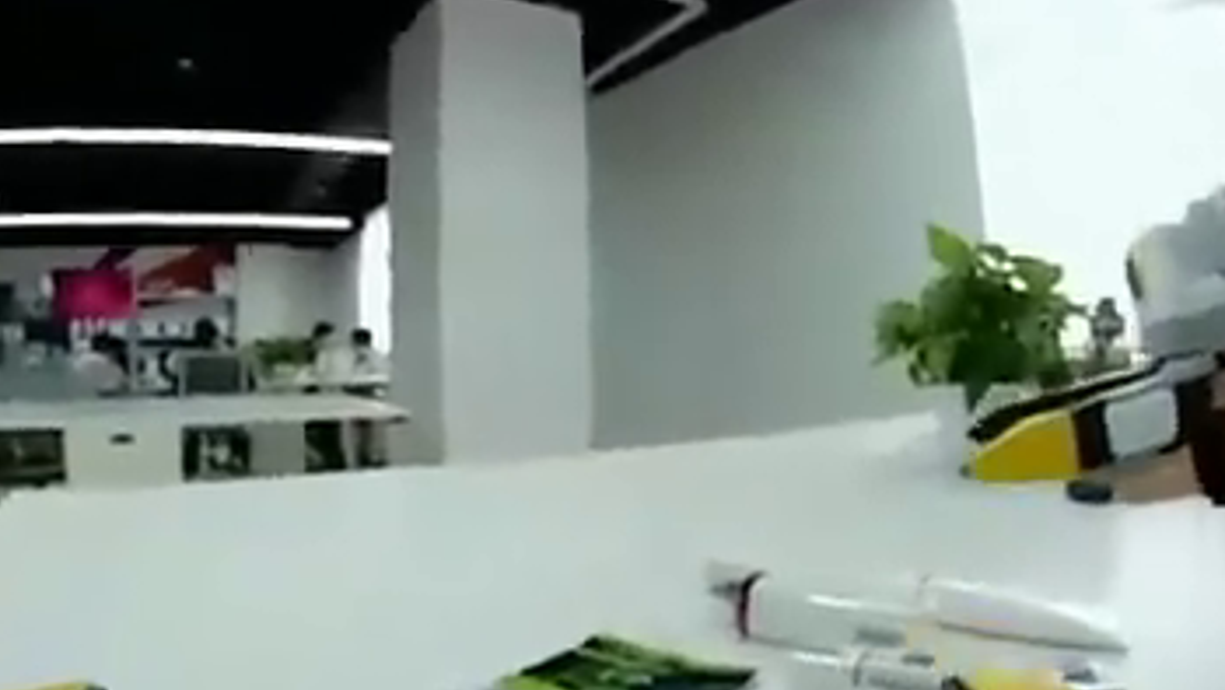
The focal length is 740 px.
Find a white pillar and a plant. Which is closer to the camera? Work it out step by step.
White pillar: pixel (484, 75), depth ≈ 305.6 cm
Plant: pixel (981, 327), depth ≈ 93.9 cm
Comparison: 93.9 < 305.6
Closer: plant
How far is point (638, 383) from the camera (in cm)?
407.2
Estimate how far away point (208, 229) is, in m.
5.488
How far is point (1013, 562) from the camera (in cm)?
51.6
